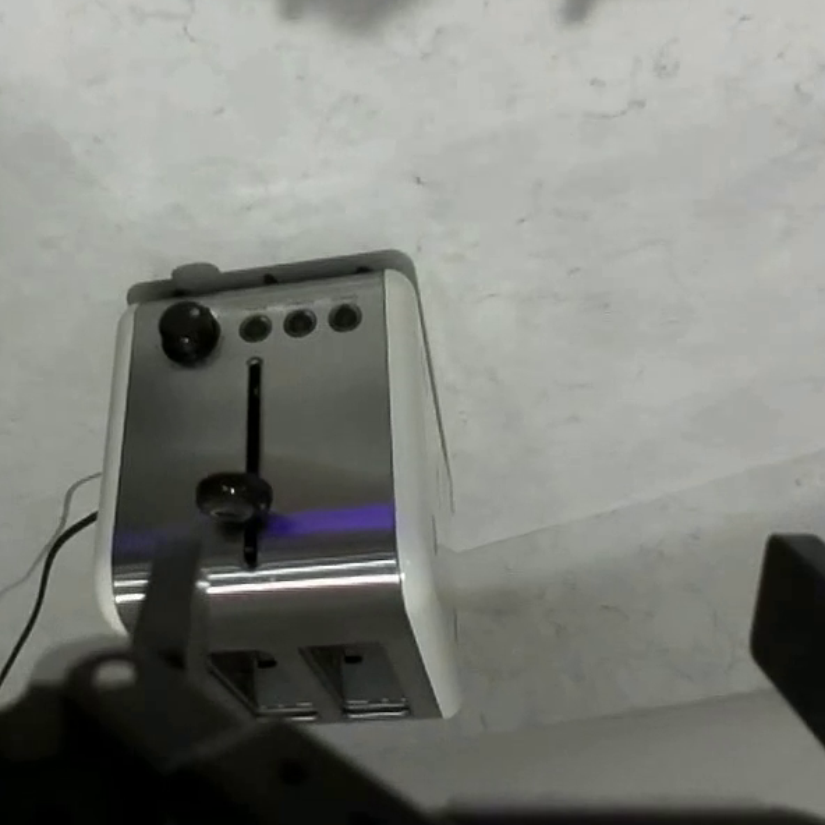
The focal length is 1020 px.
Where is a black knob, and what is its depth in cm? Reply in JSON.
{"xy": [232, 492], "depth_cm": 41.8}
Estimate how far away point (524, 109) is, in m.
0.437
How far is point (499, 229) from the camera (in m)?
0.503
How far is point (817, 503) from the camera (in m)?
0.701
